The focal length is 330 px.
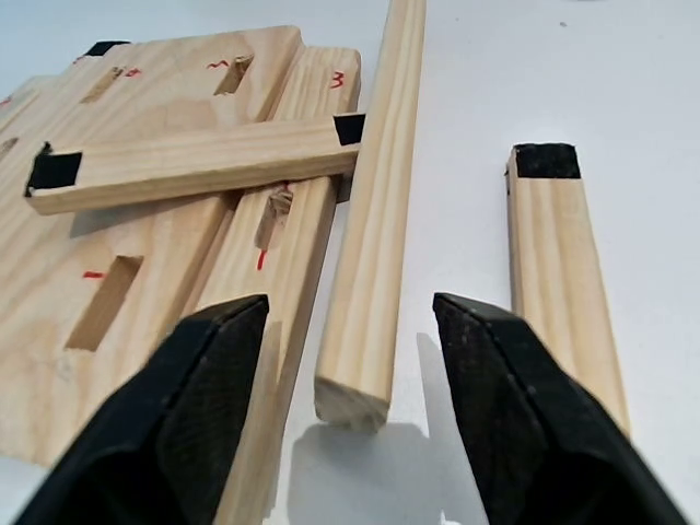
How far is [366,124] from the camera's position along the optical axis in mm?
132

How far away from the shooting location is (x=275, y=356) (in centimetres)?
10.6

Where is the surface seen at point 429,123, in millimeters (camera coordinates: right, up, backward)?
(41, 82, -172)

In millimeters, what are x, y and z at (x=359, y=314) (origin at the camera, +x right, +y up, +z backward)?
(3, -9, -92)

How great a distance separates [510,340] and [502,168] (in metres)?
0.110

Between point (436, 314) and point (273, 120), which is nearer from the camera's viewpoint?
point (436, 314)

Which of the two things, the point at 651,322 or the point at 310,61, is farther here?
the point at 310,61

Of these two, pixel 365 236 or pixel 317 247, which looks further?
pixel 317 247

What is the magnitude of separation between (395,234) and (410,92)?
75 millimetres

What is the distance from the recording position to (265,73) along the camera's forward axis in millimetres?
173

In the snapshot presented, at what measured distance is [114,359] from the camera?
10.4 centimetres

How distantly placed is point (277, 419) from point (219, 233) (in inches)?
2.88

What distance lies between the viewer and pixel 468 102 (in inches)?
6.87

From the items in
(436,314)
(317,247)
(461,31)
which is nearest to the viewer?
(436,314)

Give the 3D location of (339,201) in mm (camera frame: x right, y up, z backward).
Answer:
(-4, 37, -154)

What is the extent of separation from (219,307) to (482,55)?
0.207 metres

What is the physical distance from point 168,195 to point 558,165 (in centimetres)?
15.3

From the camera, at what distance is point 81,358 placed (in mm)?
105

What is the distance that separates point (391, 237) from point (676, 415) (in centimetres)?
9.7

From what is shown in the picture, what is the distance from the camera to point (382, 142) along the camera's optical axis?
126mm

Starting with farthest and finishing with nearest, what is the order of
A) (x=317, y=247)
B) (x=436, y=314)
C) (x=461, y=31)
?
(x=461, y=31)
(x=317, y=247)
(x=436, y=314)

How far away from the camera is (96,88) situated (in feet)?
0.639

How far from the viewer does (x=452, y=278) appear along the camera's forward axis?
0.415 ft
